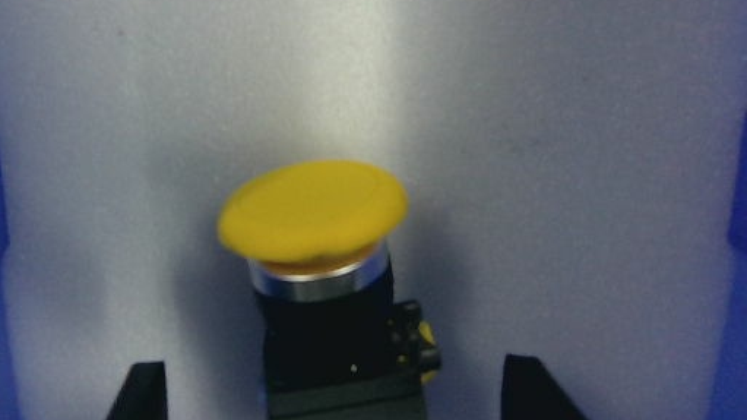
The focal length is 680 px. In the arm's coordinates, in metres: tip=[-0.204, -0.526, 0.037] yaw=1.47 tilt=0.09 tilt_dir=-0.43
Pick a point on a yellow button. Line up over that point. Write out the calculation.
Yellow button: at (310, 211)
Spot straight below the gripper: (332, 386)
Error right in the image ≈ -0.005 m
Error up in the image ≈ 0.046 m
Image right, in the arm's axes = (cos(yaw), sin(yaw)) = (cos(1.47), sin(1.47)) = (0.101, 0.995)
Image up, in the arm's axes = (-sin(yaw), cos(yaw)) = (-0.995, 0.101)
Move = error right · image right + error up · image up = -0.005 · (0.101, 0.995) + 0.046 · (-0.995, 0.101) = (-0.046, 0.000) m
New position = tip + move = (-0.204, -0.526) + (-0.046, 0.000) = (-0.250, -0.526) m
Length of the move = √((-0.046)² + 0.000²) = 0.046 m
Already lined up (within 0.02 m)? 0.046 ≥ 0.02, so no
